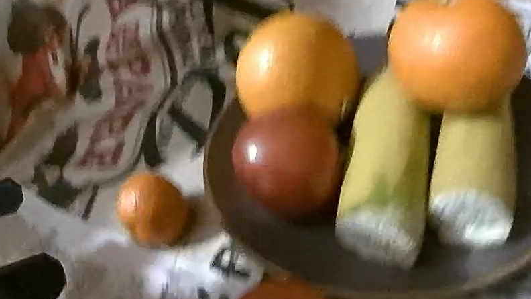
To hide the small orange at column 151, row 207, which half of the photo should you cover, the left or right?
left
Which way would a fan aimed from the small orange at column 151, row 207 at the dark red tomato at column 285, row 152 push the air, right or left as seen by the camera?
right
